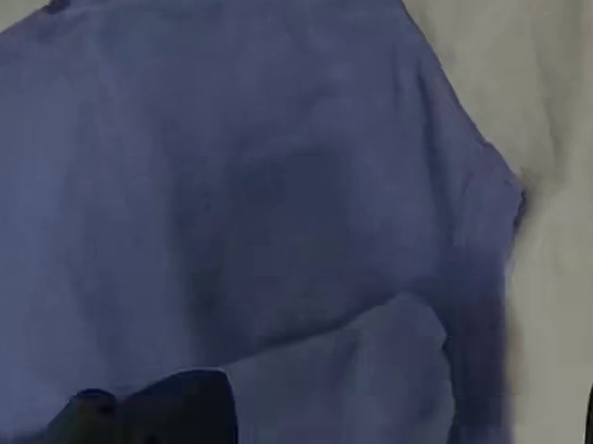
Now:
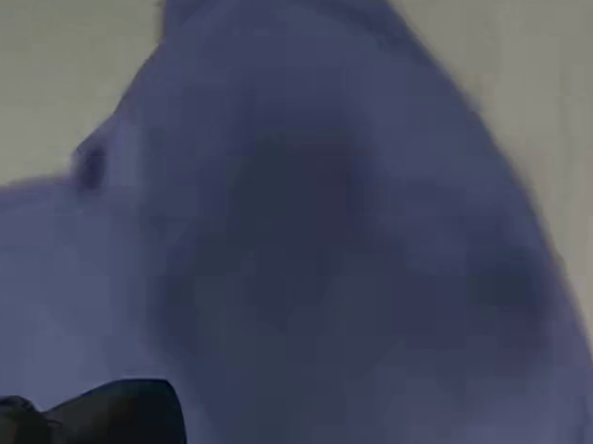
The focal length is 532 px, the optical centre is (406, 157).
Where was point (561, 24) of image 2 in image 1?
out of view
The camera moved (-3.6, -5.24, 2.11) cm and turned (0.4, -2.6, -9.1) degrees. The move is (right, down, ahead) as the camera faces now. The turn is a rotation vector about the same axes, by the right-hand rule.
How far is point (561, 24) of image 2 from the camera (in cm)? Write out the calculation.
Match in image 1: out of view, so can't triangulate
Depth by eye ≈ 24.2 cm
